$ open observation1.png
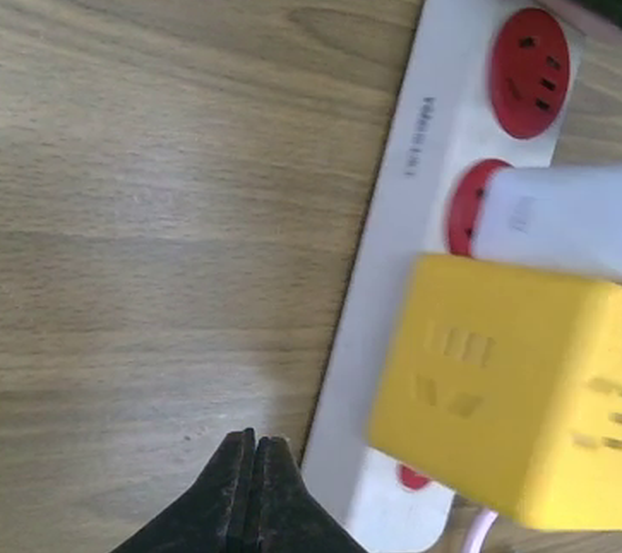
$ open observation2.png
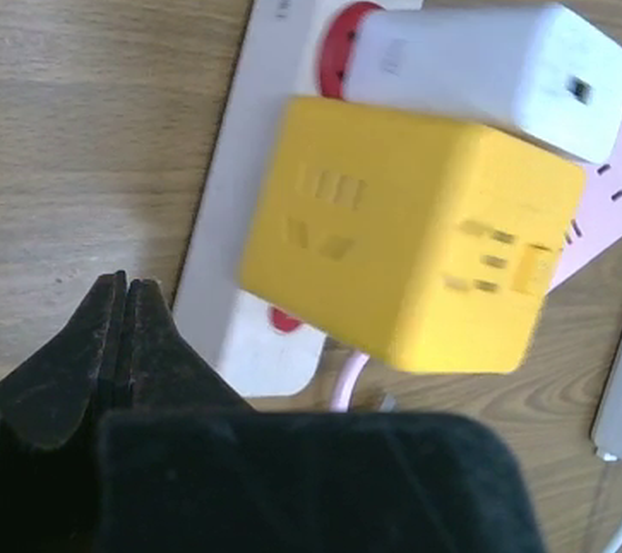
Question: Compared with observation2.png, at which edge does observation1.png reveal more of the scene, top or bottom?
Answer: top

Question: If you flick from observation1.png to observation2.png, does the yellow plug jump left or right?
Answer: left

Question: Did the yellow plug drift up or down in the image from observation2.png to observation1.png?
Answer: down

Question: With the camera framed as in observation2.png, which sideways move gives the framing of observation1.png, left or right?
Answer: left

